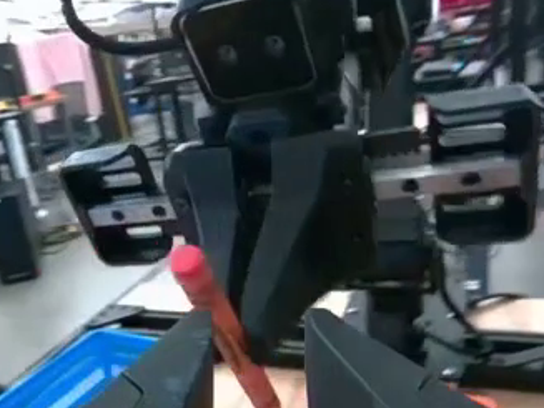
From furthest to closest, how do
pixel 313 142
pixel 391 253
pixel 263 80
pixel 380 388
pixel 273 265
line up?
1. pixel 391 253
2. pixel 263 80
3. pixel 313 142
4. pixel 273 265
5. pixel 380 388

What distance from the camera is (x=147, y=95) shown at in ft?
18.292

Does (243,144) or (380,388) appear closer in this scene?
(380,388)

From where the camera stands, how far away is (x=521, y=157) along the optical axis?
0.188 meters

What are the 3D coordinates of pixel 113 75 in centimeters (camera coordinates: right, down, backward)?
(-159.4, -128.3, -536.8)

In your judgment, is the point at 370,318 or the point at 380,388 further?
the point at 370,318

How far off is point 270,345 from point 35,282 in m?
3.473

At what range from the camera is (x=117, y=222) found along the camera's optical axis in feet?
0.759

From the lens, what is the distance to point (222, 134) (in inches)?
8.49

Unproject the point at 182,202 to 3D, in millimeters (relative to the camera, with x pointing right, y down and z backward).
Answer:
(-34, -1, -200)

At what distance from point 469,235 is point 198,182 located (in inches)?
4.02

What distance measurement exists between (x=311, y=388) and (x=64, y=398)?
1.645ft

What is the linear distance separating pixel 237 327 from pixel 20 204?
3465 millimetres

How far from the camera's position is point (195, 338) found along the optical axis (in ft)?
0.282

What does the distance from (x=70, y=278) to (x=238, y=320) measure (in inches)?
132.22

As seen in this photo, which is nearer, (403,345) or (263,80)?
(263,80)

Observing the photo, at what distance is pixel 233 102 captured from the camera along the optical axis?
212 mm

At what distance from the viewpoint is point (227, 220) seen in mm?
179

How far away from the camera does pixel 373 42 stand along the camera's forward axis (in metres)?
0.303

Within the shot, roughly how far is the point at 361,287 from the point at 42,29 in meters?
5.245

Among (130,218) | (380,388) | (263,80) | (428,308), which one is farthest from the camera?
(428,308)

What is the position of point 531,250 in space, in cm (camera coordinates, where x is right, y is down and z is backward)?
(130.0, 24.1, -285.4)

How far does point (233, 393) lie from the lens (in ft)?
1.730
